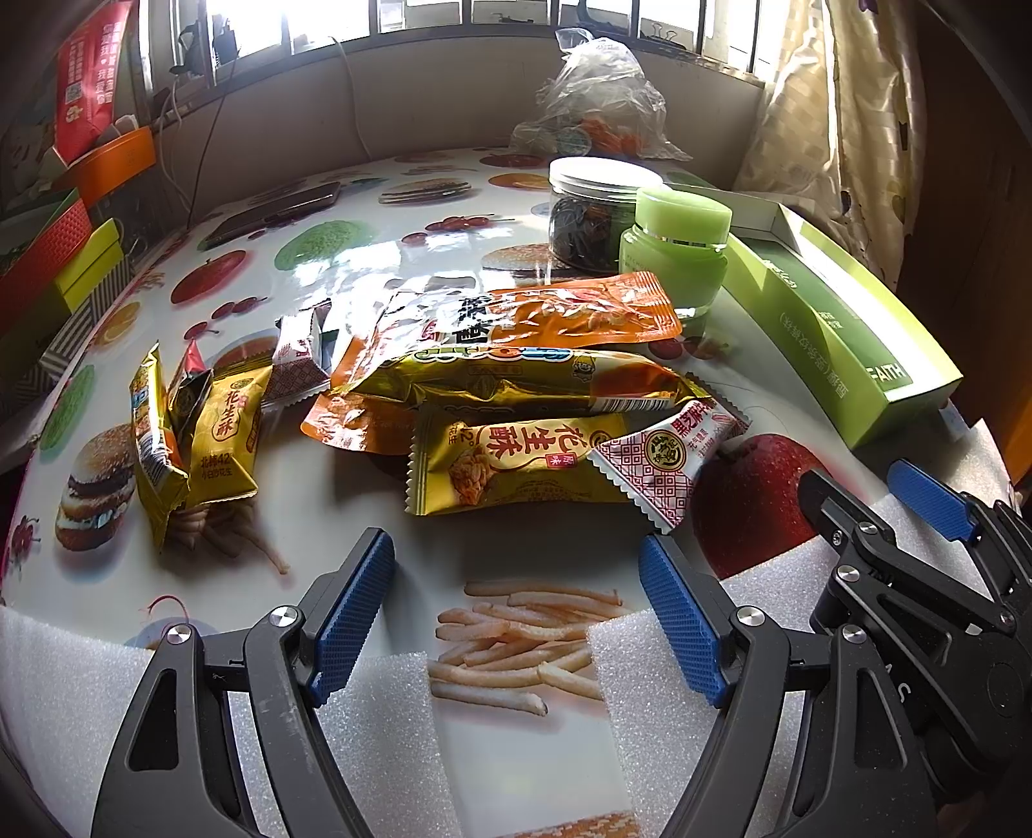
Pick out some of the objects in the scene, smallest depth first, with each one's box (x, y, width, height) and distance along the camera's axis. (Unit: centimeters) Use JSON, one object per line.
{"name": "white foam sheet", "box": [589, 423, 420, 415], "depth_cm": 8.3}
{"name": "yellow candy wrapper", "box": [406, 410, 222, 105], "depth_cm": 12.2}
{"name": "yellow candy wrapper", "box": [186, 355, 86, 152], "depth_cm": 12.2}
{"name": "yellow candy wrapper", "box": [353, 345, 357, 73], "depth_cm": 13.2}
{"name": "orange snack packet", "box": [301, 393, 116, 63], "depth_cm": 14.4}
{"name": "orange snack packet", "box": [331, 271, 350, 119], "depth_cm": 15.9}
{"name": "green jar", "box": [619, 185, 113, 151], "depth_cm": 15.9}
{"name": "clear jar white lid", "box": [549, 157, 113, 46], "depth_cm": 18.6}
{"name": "black smartphone", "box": [198, 181, 143, 70], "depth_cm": 32.7}

